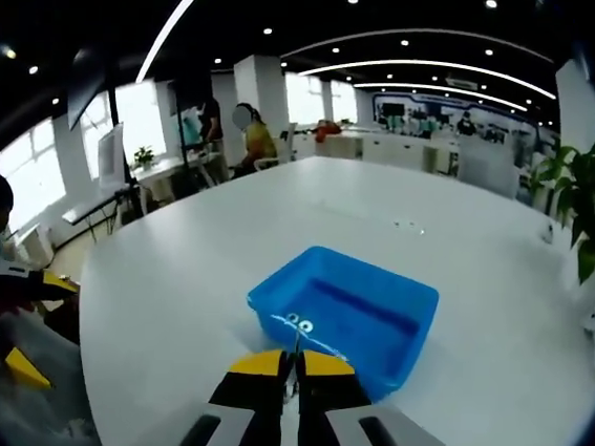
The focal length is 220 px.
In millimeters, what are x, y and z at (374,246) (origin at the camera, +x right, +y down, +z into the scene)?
(132, 38, 366)

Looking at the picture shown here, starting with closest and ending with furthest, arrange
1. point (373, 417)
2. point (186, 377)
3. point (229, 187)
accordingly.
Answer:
point (373, 417)
point (186, 377)
point (229, 187)

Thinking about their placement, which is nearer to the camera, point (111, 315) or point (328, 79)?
point (111, 315)

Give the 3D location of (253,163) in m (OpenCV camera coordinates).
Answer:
(-0.409, -0.567, 2.009)

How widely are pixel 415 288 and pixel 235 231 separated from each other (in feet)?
1.190

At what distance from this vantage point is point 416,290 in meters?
0.203

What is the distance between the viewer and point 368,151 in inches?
97.00

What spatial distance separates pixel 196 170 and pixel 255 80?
210.1 cm

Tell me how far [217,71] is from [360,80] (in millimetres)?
3458

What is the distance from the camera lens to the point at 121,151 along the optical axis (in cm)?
57.0

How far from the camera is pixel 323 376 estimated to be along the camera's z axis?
72mm

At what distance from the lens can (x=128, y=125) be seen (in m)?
3.001

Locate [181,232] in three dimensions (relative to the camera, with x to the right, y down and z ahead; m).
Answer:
(-0.280, 0.019, 0.483)

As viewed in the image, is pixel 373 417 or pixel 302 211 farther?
pixel 302 211

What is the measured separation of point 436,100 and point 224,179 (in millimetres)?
4798

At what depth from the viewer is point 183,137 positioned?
1.503m

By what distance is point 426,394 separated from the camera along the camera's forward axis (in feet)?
0.441

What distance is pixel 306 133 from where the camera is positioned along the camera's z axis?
3041 millimetres

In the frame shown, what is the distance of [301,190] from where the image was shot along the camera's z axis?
2.163 ft

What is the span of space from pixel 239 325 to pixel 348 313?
130 millimetres

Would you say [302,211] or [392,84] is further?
[392,84]

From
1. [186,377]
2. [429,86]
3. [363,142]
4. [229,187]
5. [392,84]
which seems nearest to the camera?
[186,377]

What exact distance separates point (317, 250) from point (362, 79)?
5.998m
